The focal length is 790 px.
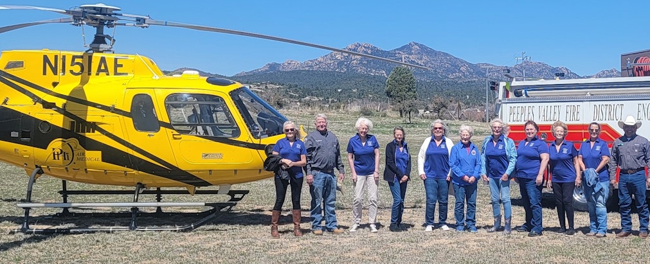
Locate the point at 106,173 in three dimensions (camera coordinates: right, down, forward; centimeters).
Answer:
(-285, 56, 1084)

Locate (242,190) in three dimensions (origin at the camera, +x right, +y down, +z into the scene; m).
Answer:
(-1.18, 0.85, 11.74)

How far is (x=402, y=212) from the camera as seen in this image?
36.4ft

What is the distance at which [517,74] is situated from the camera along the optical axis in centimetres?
1398

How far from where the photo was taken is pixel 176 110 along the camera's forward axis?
10.5 meters

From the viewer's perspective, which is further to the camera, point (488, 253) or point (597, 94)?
point (597, 94)

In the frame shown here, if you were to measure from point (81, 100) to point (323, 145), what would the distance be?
3315mm

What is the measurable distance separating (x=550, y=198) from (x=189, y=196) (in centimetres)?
617

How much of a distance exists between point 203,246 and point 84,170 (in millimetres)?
2388

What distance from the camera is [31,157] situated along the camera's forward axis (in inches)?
431

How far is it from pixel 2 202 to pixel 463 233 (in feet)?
26.9

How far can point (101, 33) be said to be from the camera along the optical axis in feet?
34.7

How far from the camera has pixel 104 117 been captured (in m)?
10.6

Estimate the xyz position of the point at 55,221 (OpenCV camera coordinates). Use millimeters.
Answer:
(-3736, 1265, 11572)

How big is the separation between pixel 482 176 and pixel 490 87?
3.37 meters

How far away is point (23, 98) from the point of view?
1098 cm

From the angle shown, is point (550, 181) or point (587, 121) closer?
point (550, 181)

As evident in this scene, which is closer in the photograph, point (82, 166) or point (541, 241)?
point (541, 241)

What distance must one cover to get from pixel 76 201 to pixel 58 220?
6.29 feet

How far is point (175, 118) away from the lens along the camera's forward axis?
10.5 metres

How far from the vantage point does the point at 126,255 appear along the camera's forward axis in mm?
8991
